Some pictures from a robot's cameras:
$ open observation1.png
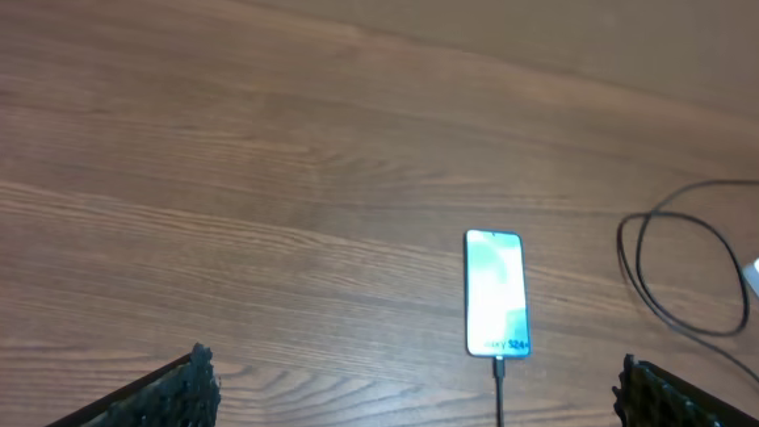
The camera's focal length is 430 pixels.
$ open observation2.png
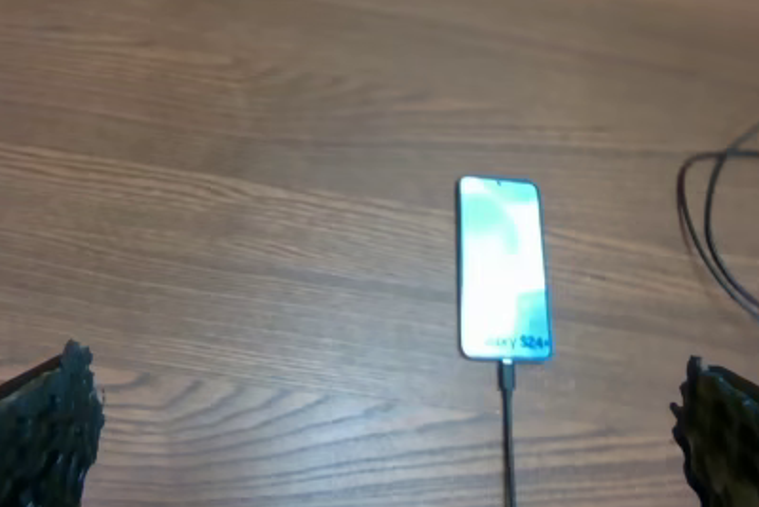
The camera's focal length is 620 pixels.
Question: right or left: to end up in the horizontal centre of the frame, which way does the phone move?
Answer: left

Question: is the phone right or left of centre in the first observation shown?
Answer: right

